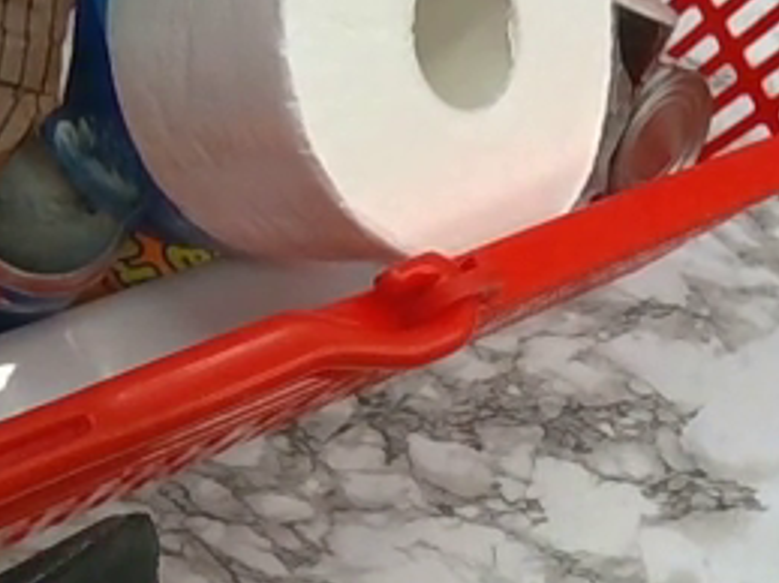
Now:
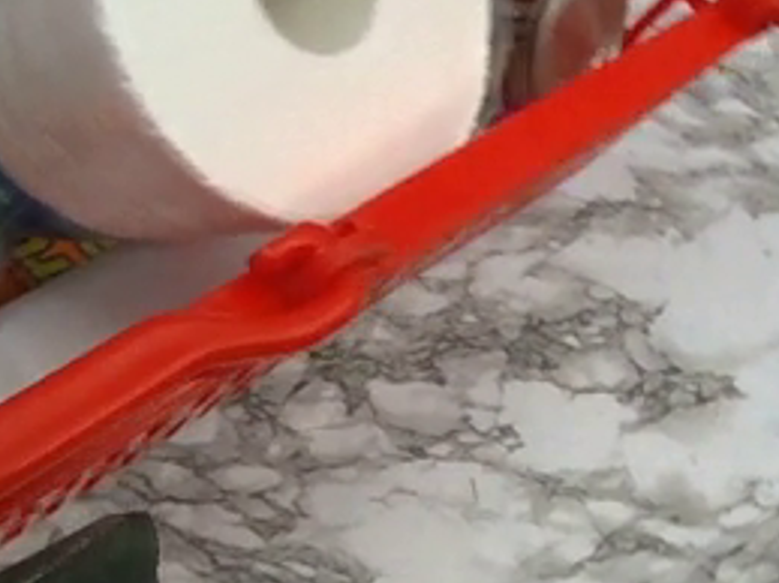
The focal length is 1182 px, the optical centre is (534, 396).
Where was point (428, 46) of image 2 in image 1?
[550, 119]
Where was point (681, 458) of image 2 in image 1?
[694, 558]
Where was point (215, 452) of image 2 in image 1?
[255, 477]
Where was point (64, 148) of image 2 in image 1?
[212, 155]
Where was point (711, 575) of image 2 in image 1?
out of view
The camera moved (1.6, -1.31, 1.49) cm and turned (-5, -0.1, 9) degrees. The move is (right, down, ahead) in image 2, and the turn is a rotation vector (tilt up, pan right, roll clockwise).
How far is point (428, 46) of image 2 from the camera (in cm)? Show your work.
In image 1: (550, 119)
Lens distortion: small
Without the rotation = (550, 119) rotated by (5, 0.1, -9) degrees = (500, 9)
Disparity in x = 500 - 428 = 72 px
Pixels from centre = 500 - 534 = -34 px
Depth = (focal length * move right - pixels from centre * move ahead) / disparity = (1182 * 1.6 - (-34) * 1.49) / 72 = (1891.2 - (-50.66)) / 72 = 1941.86 / 72 = 27.0 cm
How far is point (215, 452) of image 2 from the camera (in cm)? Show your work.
In image 1: (255, 477)
Lens distortion: small
Without the rotation = (255, 477) rotated by (5, 0.1, -9) degrees = (266, 416)
Disparity in x = 266 - 215 = 51 px
Pixels from centre = 266 - 534 = -268 px
Depth = (focal length * move right - pixels from centre * move ahead) / disparity = (1182 * 1.6 - (-268) * 1.49) / 51 = (1891.2 - (-399.32)) / 51 = 2290.52 / 51 = 44.9 cm
